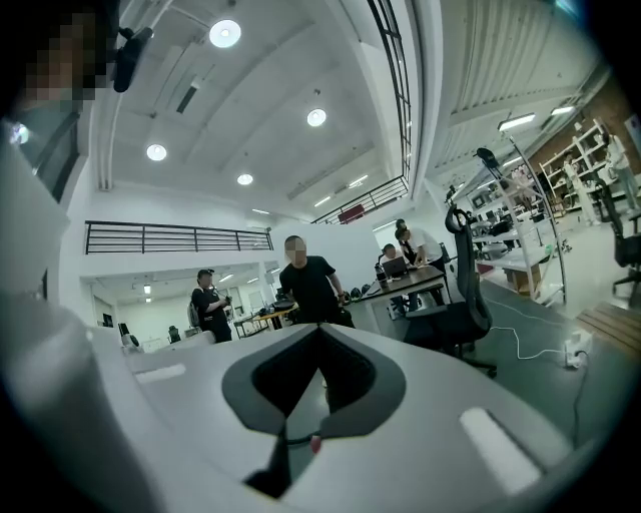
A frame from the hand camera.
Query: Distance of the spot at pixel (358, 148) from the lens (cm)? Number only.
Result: 553.7
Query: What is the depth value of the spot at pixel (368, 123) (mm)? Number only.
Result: 4344
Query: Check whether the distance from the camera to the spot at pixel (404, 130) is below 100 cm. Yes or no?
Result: no
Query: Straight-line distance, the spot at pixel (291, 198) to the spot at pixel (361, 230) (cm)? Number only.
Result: 474.7
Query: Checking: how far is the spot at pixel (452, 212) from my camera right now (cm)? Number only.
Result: 69.3
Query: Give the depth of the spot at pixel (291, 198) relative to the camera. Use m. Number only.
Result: 7.524
